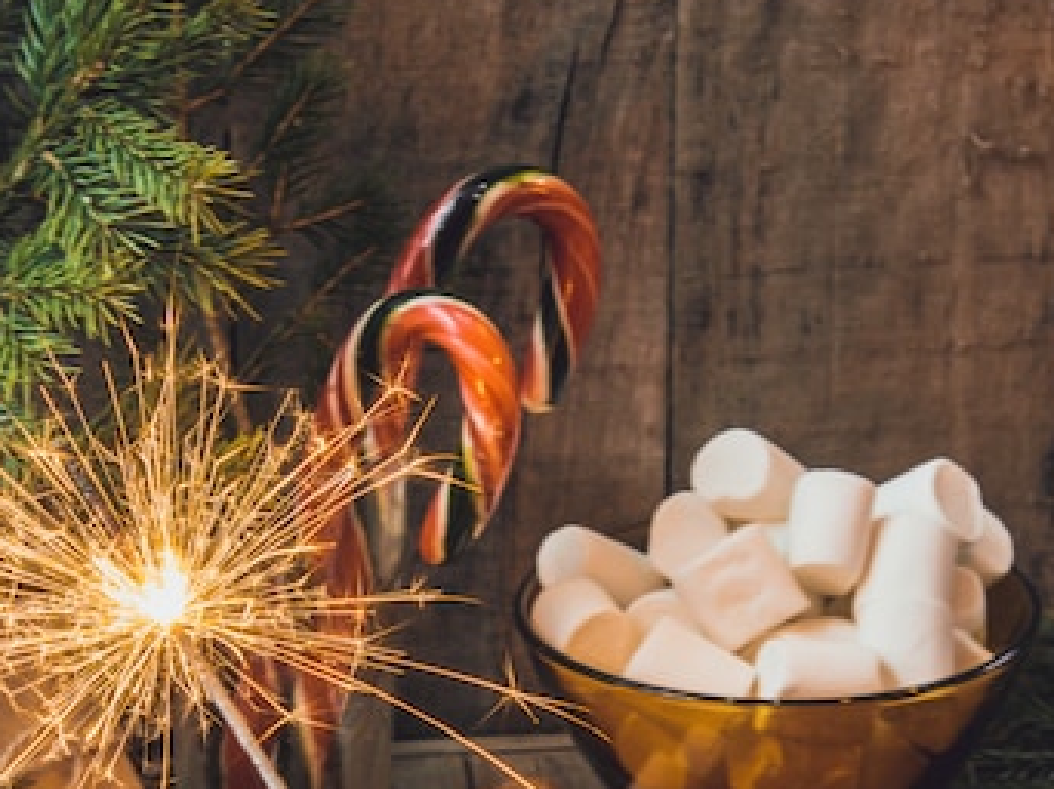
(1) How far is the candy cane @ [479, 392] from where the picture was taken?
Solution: About 93.2 centimeters.
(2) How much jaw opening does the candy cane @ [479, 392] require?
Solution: About 4.6 centimeters.
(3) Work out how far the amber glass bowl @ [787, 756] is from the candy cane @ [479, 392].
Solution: About 12.0 centimeters.
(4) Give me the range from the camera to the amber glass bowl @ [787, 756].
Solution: About 96.5 centimeters.
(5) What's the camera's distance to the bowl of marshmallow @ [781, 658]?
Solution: About 96.7 centimeters.
